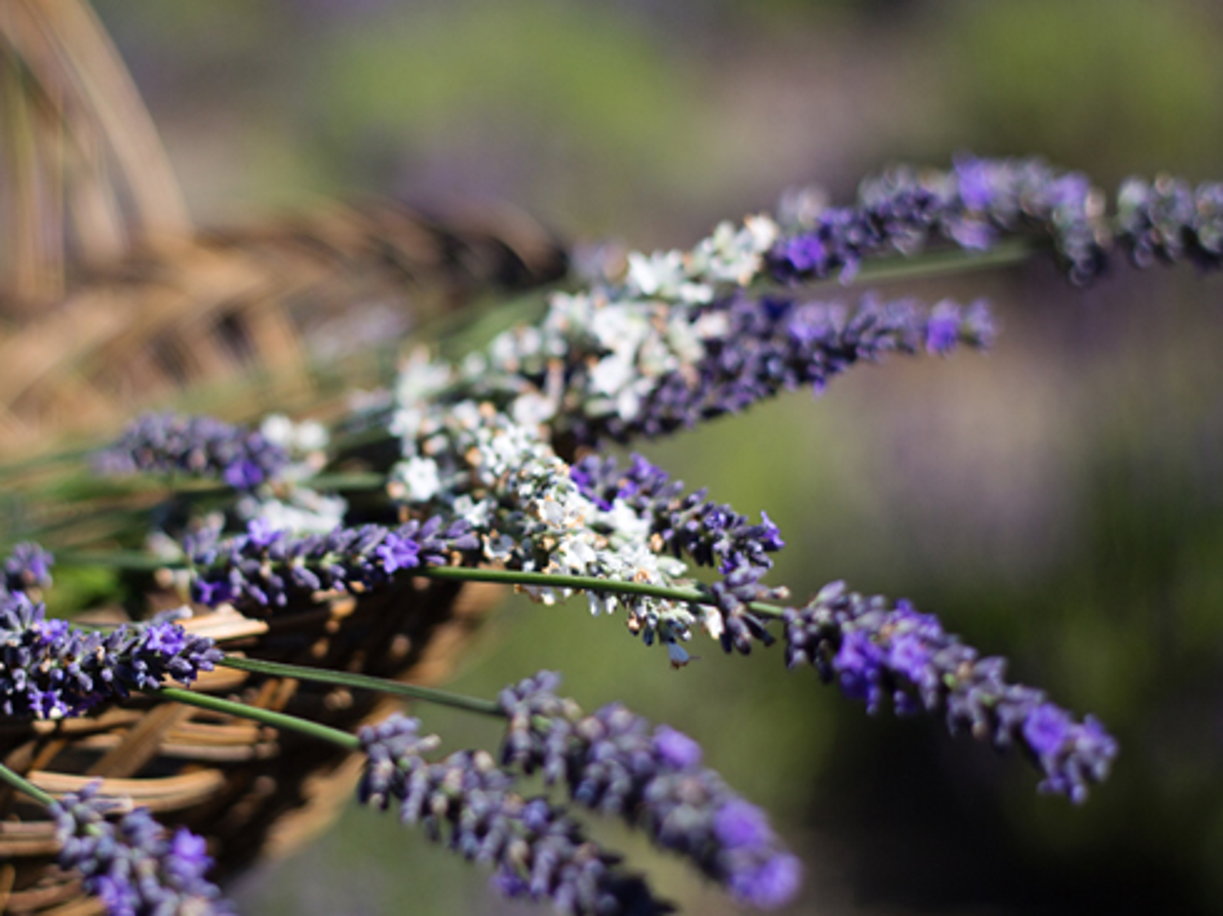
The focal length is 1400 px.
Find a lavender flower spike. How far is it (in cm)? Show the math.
Pixel: (942, 682)
Edges: (787, 610), (1109, 767)
Size in the image = sqrt((1109 - 787)^2 + (767 - 610)^2) = 358 px
Actual size: about 4.3 cm
Distance from the camera = focal length * actual size / size in the image = 1400 * 4.3 / 358 = 16.8 cm
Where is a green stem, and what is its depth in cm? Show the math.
Pixel: (562, 582)
Edges: (413, 570), (710, 597)
Size in the image = sqrt((710 - 413)^2 + (597 - 570)^2) = 298 px
Actual size: about 3.9 cm
Distance from the camera = focal length * actual size / size in the image = 1400 * 3.9 / 298 = 18.3 cm
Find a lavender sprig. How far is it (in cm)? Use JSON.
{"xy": [1039, 218], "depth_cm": 25.6}
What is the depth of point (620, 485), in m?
0.21
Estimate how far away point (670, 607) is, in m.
0.18
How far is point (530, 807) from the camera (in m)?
0.17
